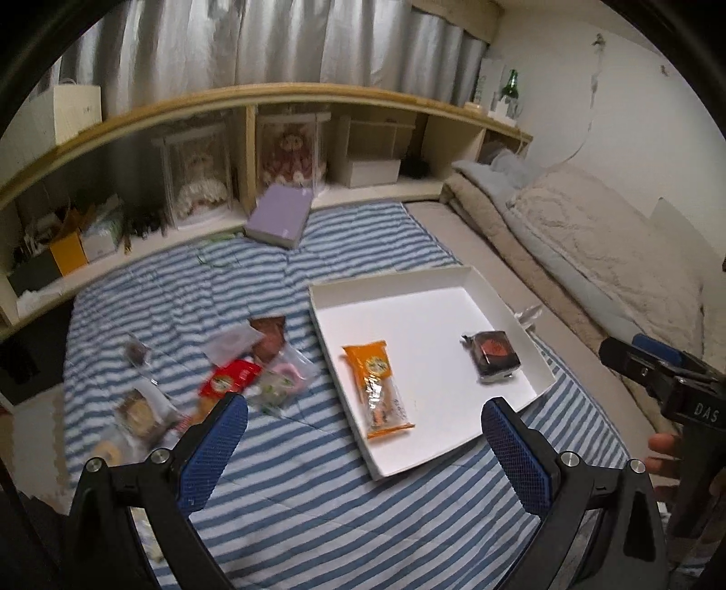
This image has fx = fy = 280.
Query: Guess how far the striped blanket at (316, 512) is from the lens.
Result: 26.2 cm.
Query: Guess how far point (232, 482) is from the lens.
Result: 26.3 cm.
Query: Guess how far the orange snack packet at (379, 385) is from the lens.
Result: 36.4 cm.
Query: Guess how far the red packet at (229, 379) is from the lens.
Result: 32.5 cm.
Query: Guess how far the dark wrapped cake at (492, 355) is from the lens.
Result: 40.6 cm.
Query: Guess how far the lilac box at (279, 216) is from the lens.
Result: 52.6 cm.
